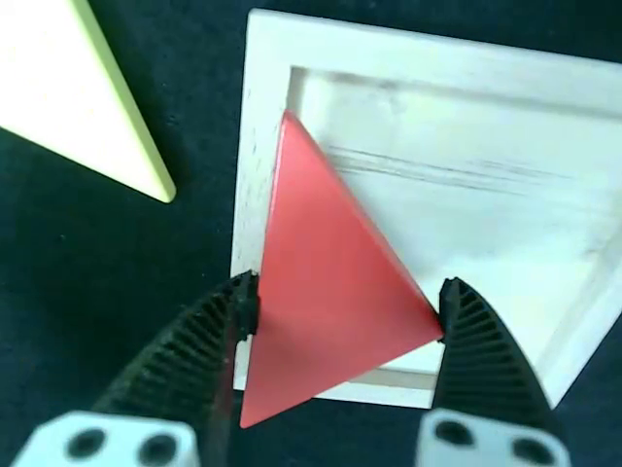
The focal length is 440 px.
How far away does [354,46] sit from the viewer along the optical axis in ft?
0.338

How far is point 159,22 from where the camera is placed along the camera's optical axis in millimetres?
103

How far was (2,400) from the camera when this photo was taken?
0.563 feet

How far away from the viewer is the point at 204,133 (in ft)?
0.383

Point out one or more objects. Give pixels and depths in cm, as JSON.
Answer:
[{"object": "tray", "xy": [486, 146], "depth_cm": 11.9}, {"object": "red triangle", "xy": [321, 293], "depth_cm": 11.8}]

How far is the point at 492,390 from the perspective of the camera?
0.086 m

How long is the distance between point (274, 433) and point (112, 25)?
15.8cm

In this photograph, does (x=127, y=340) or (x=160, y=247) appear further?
(x=127, y=340)

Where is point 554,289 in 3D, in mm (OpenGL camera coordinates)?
(76, -18, -144)

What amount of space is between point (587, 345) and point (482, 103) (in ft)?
0.326

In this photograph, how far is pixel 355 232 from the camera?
0.363 ft

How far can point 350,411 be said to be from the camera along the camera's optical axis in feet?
0.583

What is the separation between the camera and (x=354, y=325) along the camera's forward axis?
0.122m

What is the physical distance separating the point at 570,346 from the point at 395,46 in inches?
4.81

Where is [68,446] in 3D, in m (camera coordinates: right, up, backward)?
(-0.041, -0.034, -0.071)

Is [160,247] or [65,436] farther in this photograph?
[160,247]

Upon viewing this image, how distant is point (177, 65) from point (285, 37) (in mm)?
28

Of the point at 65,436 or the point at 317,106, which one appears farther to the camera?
the point at 317,106
